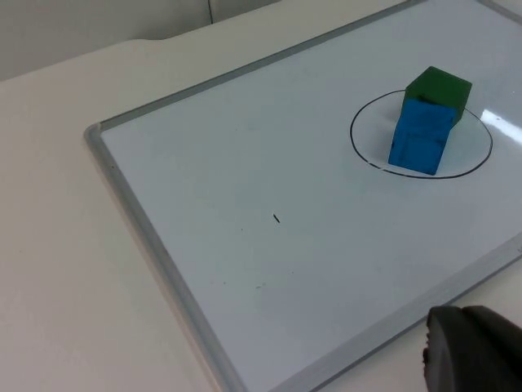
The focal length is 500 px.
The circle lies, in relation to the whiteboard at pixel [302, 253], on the right side of it in the image.
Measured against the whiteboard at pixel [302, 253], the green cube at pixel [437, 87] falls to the right in the image.
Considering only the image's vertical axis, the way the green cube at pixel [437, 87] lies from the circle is up.
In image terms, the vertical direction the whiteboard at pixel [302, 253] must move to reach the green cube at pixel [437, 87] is up.
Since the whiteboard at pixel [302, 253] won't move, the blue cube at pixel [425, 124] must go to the left in the image to meet it.
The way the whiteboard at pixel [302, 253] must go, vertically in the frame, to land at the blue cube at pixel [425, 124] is up.
